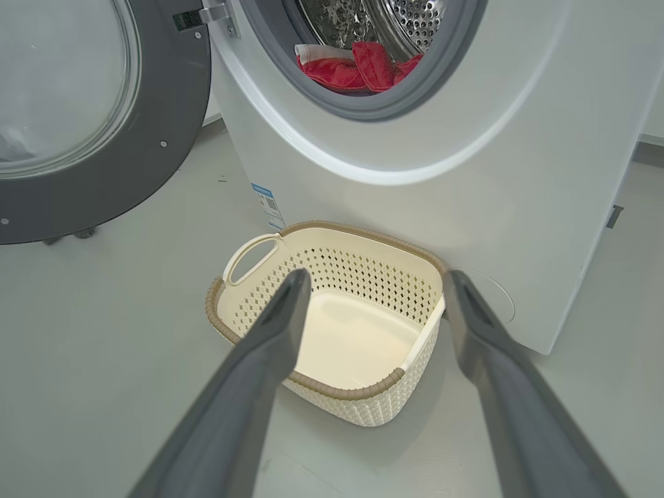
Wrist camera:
How far is the red clothes from where the picture was taken? Answer 'None' if you can't see it.
=> I'd say 18 inches.
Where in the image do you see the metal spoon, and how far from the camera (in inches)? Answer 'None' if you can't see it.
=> None
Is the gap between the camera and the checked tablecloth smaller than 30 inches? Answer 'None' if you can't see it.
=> None
distance camera point (86,77)
=> 16 inches, roughly.
